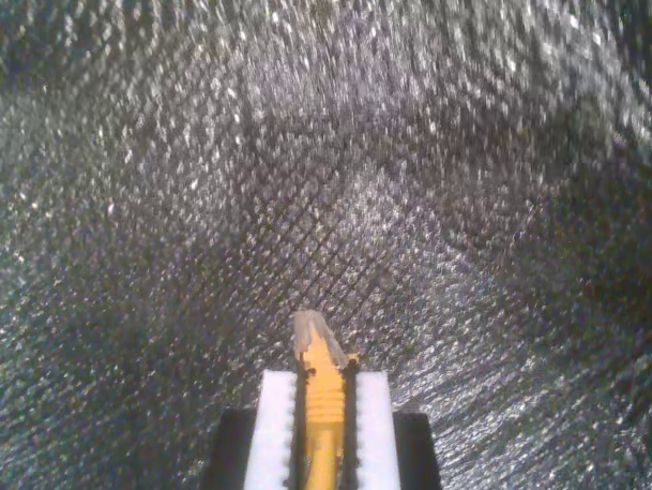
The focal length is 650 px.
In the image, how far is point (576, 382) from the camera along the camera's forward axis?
336 millimetres

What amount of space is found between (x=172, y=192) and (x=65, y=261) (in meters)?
0.07

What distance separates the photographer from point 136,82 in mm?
339

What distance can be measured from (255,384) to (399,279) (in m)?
0.09

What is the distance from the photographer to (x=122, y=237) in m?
0.34

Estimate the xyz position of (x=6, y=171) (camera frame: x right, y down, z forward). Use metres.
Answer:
(-0.165, -0.038, 0.340)

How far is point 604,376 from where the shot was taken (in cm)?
33.6

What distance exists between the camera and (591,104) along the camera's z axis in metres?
0.34

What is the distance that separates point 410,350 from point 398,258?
0.05 meters

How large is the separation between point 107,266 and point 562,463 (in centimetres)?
25.4

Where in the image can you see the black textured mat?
[324,153]

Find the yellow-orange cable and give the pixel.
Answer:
(324,416)

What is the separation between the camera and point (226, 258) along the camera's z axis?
33.9 cm

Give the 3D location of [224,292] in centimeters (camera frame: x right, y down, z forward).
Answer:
(-5.3, 2.4, 33.9)

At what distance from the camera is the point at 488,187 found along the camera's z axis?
0.34 m

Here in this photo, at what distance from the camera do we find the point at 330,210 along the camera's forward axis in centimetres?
34.0
